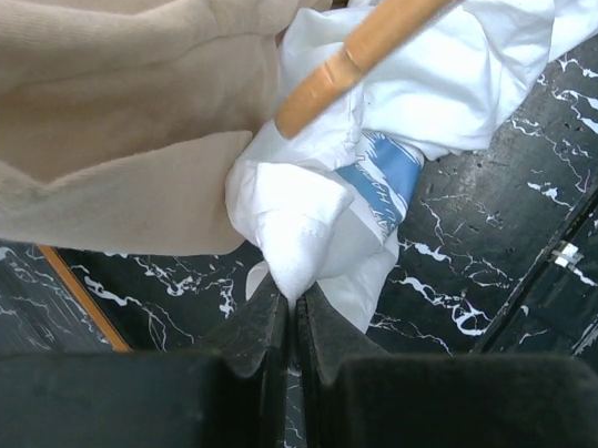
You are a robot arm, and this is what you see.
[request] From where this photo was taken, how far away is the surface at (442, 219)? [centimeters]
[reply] Estimated at 38.9 cm.
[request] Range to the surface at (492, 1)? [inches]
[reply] 12.1 in or so.
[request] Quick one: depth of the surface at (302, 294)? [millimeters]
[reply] 117 mm from the camera.
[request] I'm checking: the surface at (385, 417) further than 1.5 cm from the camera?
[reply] Yes.
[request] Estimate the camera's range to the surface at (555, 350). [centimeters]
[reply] Somewhere near 39.7 cm.
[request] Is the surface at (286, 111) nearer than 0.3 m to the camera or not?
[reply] Yes.
